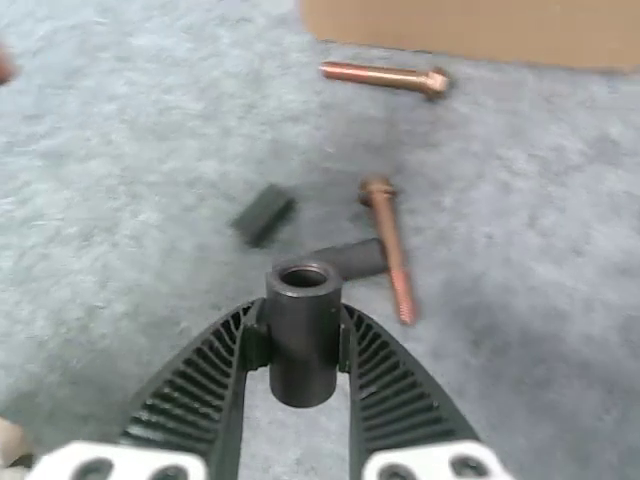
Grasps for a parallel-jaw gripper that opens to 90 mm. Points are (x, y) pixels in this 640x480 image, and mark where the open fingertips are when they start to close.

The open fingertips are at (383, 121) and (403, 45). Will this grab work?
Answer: No

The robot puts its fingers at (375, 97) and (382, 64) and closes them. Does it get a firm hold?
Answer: Yes

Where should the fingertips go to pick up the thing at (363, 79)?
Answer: [[376, 97], [390, 66]]

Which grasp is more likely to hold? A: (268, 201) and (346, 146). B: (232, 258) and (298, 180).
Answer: B

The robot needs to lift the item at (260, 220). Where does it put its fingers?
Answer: [[243, 200], [290, 238]]

